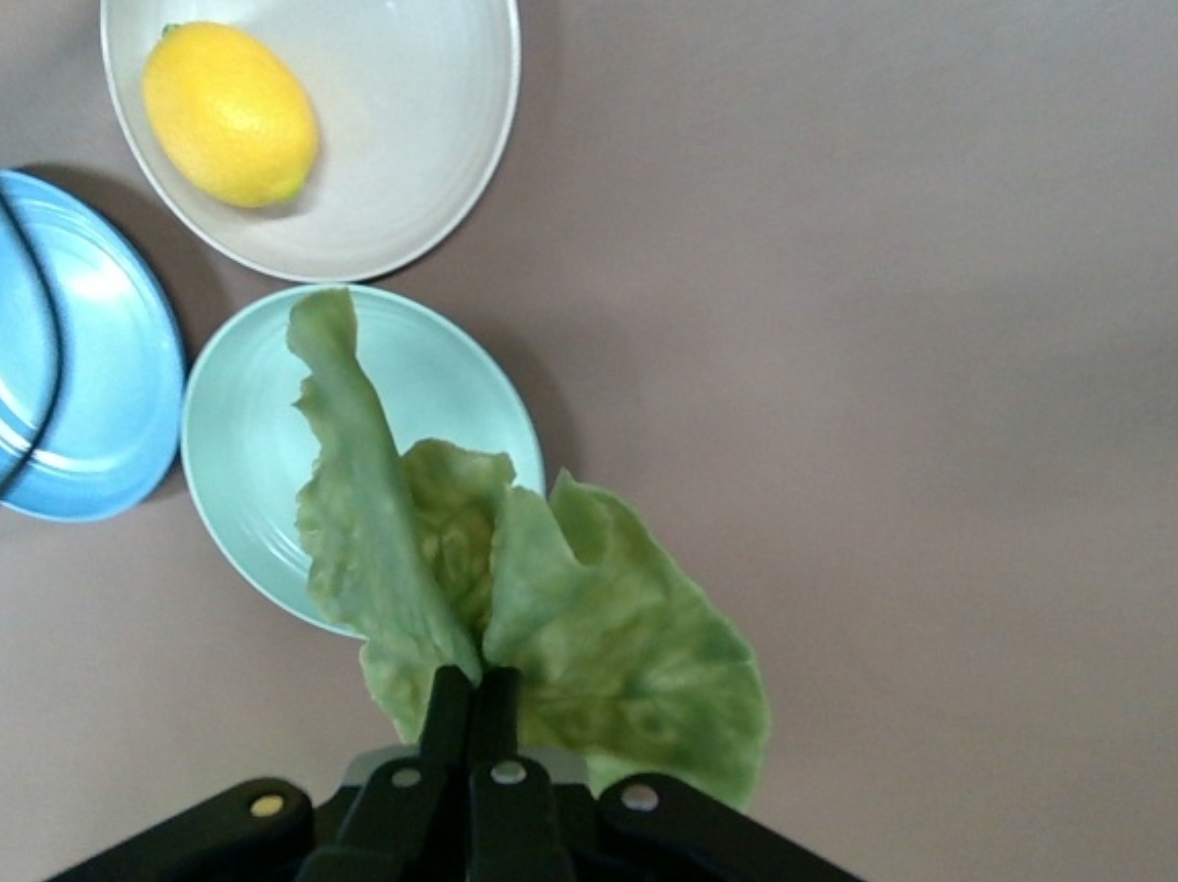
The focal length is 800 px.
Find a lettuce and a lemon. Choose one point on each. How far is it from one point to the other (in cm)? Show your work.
Lettuce: at (446, 563), depth ≈ 16.0 cm
Lemon: at (230, 115), depth ≈ 31.9 cm
Difference across the image ≈ 18.3 cm
Depth difference = 31.9 − 16.0 = 15.9 cm
Total distance = √(difference across the image² + depth difference²) = √(18.3² + 15.9²) = 24.2 cm
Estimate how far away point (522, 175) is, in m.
0.36
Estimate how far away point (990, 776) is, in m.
0.40
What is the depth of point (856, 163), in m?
0.33
